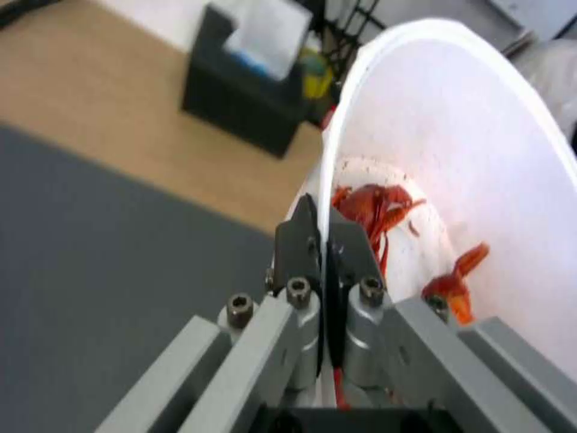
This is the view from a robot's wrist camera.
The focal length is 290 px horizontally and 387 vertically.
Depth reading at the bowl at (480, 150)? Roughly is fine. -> 0.22 metres
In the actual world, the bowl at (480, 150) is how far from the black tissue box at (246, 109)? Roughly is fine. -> 0.37 metres
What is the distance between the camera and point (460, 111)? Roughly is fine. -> 0.21 metres
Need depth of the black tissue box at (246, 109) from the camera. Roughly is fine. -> 0.51 metres
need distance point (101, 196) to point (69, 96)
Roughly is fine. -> 0.15 metres
